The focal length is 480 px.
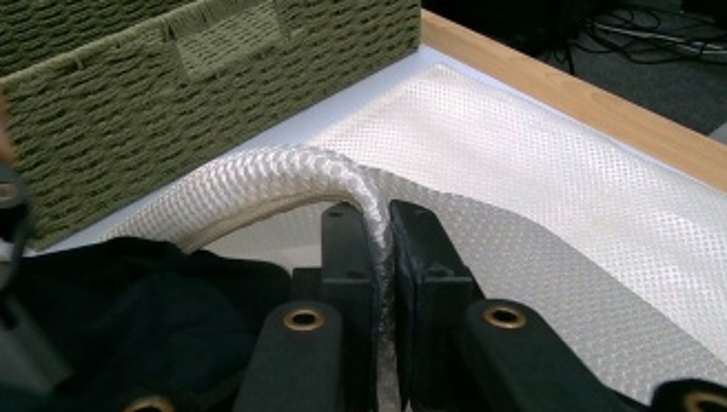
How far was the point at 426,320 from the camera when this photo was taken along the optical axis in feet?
0.255

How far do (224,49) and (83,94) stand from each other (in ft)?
0.330

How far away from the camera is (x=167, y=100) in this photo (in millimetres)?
330

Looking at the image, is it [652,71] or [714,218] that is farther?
[652,71]

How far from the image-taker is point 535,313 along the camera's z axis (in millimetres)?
73

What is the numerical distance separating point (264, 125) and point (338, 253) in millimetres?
333

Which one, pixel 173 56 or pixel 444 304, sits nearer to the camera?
pixel 444 304

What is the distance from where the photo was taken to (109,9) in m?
0.504

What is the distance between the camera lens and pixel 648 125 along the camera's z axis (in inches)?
16.28

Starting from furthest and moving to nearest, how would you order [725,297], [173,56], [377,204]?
[173,56]
[725,297]
[377,204]

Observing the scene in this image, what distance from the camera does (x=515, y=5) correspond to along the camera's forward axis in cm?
163.2

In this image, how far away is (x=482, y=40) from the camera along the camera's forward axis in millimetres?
508

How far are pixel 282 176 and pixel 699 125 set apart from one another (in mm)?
1591

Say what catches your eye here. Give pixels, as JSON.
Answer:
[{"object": "garment", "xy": [87, 315]}]

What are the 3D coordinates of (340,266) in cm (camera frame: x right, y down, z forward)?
(-0.4, 1.0, 8.1)

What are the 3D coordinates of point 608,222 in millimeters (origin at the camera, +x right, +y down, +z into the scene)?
(152, 10, 309)

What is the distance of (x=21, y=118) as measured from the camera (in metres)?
0.272

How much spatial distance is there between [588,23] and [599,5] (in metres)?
0.117
